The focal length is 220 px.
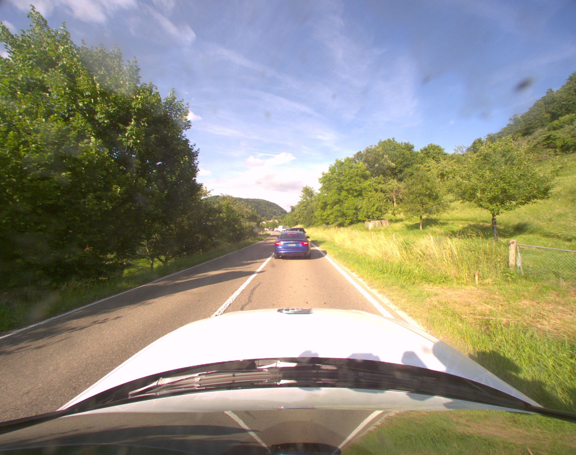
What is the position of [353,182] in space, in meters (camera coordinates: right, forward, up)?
(9.75, 34.52, 6.93)

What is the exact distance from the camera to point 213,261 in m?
10.4

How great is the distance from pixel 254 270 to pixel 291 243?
2733 millimetres

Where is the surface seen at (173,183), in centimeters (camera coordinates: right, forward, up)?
(-476, 866, 170)

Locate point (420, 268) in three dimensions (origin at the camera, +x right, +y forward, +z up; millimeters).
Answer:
(3856, 6476, -1265)

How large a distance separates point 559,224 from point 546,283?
8807 mm

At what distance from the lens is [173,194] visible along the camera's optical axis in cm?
902

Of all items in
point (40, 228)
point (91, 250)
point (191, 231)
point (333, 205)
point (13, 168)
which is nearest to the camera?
point (13, 168)

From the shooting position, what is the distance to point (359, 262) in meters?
8.65

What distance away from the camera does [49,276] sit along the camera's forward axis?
550cm

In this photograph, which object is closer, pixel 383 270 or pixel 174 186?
pixel 383 270

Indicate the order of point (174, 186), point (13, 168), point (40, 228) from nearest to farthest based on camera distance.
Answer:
point (13, 168) → point (40, 228) → point (174, 186)

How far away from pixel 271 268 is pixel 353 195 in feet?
98.3

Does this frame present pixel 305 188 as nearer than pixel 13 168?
No

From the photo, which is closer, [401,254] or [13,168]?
[13,168]

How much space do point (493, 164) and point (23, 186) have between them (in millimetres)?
16278

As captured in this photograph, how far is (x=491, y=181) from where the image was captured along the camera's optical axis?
357 inches

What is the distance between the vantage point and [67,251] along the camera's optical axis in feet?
18.3

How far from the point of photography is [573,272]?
5.82 m

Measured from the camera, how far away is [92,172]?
592cm

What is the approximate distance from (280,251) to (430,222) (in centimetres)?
1981

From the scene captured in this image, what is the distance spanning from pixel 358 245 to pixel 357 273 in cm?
612

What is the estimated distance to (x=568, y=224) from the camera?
10.1m
